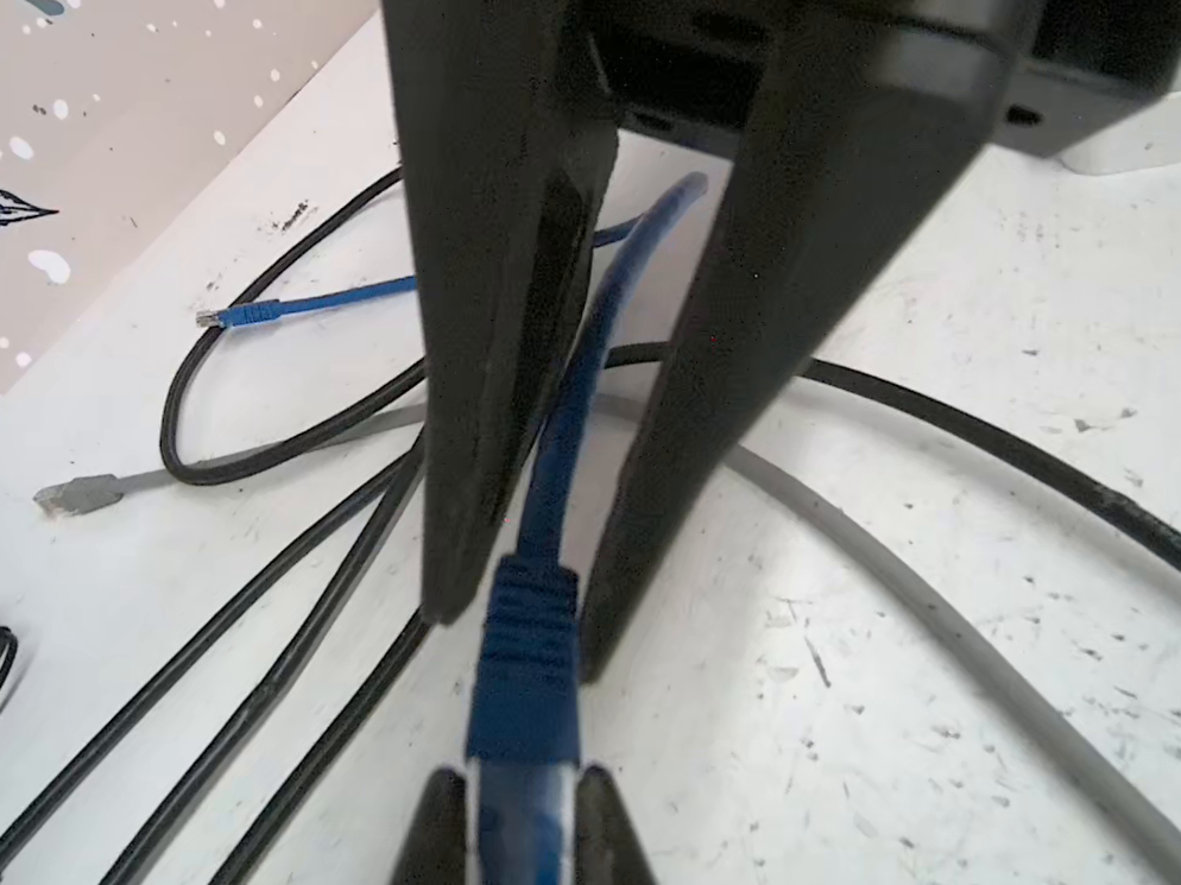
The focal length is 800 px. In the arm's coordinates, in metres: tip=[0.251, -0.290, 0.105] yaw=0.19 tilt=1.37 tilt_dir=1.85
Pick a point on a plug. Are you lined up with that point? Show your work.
Plug: at (520, 880)
Where the gripper would land if lowered vertically: (507, 794)
Error right in the image ≈ 0.004 m
Error up in the image ≈ -0.011 m
Image right, in the arm's axes = (cos(yaw), sin(yaw)) = (cos(0.19), sin(0.19)) = (0.982, 0.189)
Image up, in the arm's axes = (-sin(yaw), cos(yaw)) = (-0.189, 0.982)
Move = error right · image right + error up · image up = 0.004 · (0.982, 0.189) + (-0.011) · (-0.189, 0.982) = (0.006, -0.010) m
Goal = tip + move = (0.251, -0.290) + (0.006, -0.010) = (0.257, -0.300) m
Length of the move = √(0.006² + (-0.010)²) = 0.012 m
Lined up (within 0.02 m)? 0.012 < 0.02, so yes
